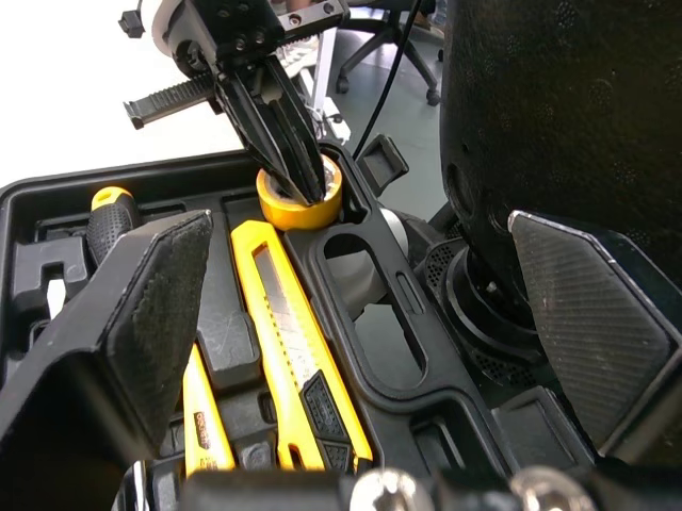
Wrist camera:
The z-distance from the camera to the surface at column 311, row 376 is 18.3 centimeters.
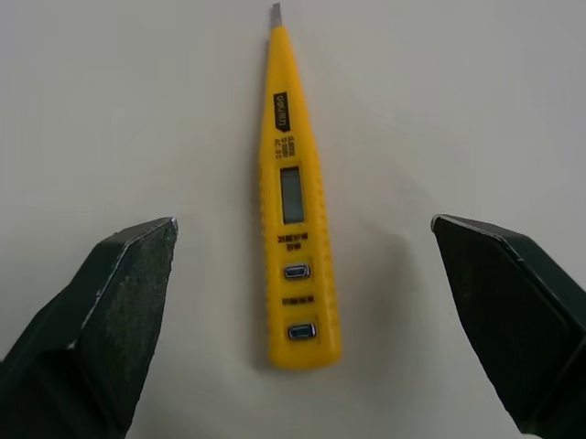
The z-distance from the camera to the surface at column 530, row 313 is 6.2 centimeters.
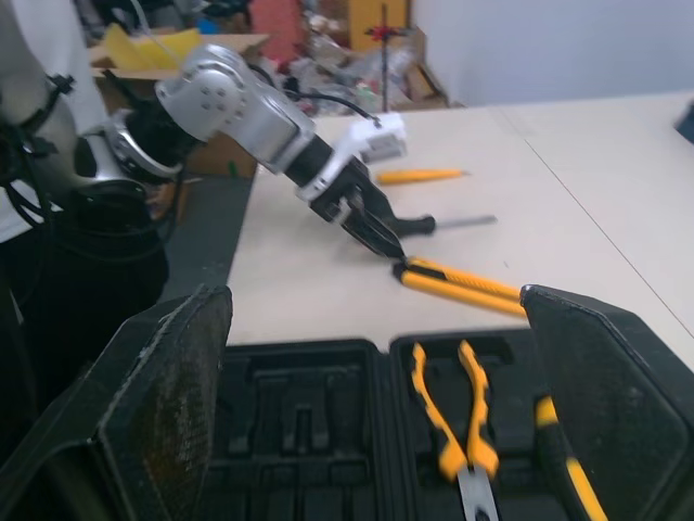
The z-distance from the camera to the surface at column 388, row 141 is 37.2 centimeters.
